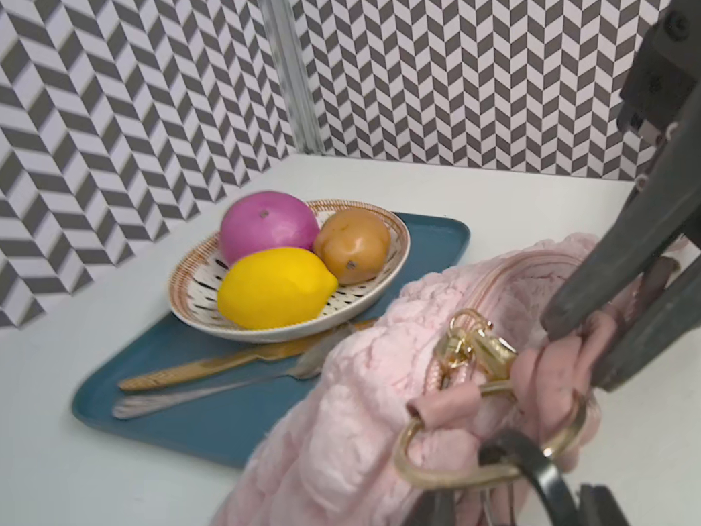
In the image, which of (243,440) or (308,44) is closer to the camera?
(243,440)

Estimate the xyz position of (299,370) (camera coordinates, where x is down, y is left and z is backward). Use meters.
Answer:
(0.072, 0.032, -0.350)

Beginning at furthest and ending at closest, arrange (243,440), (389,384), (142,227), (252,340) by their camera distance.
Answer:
(142,227), (252,340), (243,440), (389,384)

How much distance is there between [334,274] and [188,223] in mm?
293

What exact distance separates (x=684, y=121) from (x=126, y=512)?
1.119ft

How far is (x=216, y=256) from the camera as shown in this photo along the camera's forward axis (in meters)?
0.449

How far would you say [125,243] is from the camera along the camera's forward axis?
0.559 meters

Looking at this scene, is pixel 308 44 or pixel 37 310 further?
pixel 308 44

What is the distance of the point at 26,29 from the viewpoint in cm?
46.9

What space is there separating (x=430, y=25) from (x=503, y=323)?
582 mm

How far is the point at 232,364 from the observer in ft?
1.225

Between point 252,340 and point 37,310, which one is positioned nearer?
point 252,340

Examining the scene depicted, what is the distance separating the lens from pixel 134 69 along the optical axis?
546mm

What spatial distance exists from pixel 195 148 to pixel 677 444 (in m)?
0.584

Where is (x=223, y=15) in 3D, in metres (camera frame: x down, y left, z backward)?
(-0.297, 0.153, -0.626)

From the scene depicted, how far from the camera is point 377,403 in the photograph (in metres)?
0.119

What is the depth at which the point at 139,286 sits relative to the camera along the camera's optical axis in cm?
51.5

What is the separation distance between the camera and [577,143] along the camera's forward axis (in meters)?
0.577

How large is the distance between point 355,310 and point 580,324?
0.265m

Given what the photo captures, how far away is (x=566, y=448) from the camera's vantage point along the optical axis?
90 mm

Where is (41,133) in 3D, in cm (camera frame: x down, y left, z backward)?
(-11.1, 26.3, -48.7)

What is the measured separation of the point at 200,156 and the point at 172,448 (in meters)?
0.381

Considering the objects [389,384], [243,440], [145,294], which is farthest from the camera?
[145,294]
